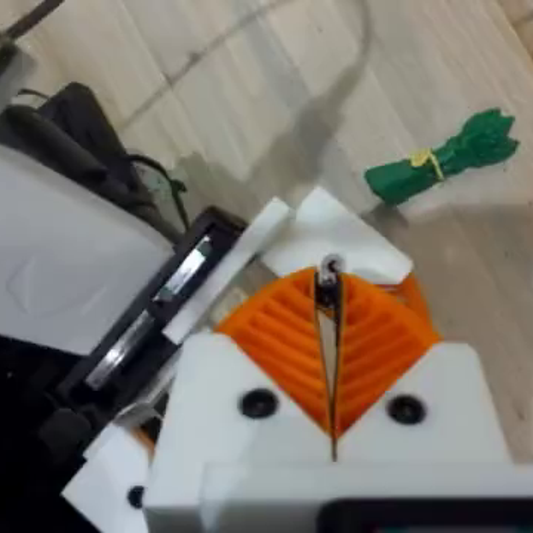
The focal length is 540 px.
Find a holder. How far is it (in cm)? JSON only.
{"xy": [336, 236], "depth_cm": 22.0}
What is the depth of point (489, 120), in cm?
34.1
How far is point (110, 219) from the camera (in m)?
0.181
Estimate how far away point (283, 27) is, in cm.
39.1
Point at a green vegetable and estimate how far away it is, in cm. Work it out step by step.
Location: (447, 156)
Edges: (368, 187), (511, 128)
Apparent span = √((511 − 368)² + (187 − 128)²) = 155 px
True span ≈ 9.6 cm
Depth = focal length × true span ÷ apparent span = 540 × 9.6 ÷ 155 = 33.4 cm
